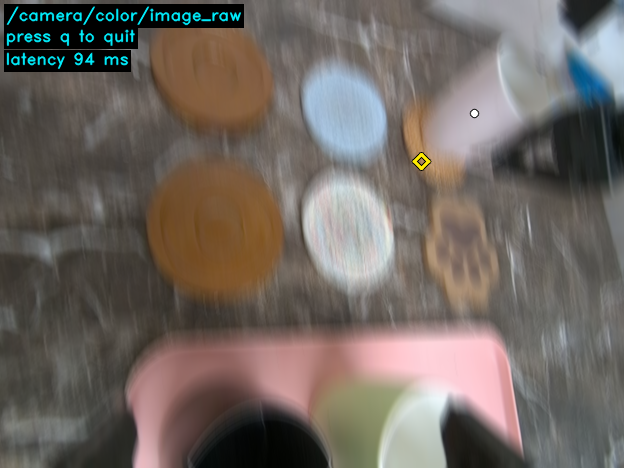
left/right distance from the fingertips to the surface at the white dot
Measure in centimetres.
right: 18.3 centimetres

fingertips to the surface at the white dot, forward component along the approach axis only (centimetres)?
~26.8 centimetres

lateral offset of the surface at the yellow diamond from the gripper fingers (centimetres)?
right: 15.8 centimetres

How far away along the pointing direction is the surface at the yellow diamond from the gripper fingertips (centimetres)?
~31.2 centimetres

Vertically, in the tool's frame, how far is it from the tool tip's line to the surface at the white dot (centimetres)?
up: 5.9 centimetres

